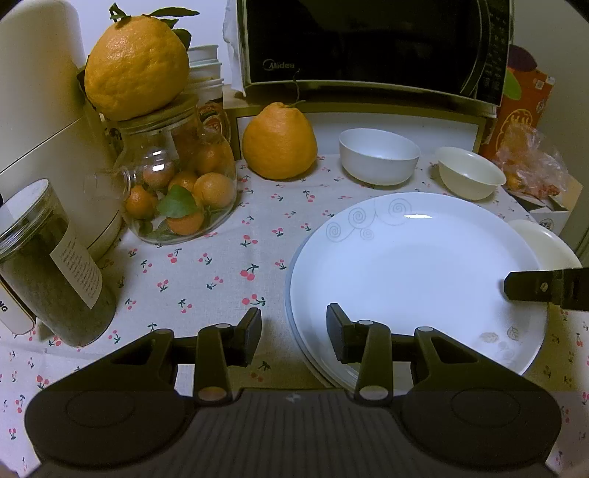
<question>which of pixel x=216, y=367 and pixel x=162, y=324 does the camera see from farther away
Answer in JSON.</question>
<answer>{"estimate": "pixel x=162, y=324"}</answer>
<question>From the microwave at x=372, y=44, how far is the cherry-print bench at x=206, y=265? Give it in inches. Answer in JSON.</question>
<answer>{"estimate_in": 12.9}</answer>
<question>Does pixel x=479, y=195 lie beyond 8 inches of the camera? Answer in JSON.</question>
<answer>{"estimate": true}</answer>
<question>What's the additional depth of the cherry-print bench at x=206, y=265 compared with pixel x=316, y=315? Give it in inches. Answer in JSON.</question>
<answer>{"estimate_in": 2.4}</answer>
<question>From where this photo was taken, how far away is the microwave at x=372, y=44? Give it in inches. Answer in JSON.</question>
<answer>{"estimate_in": 10.4}</answer>
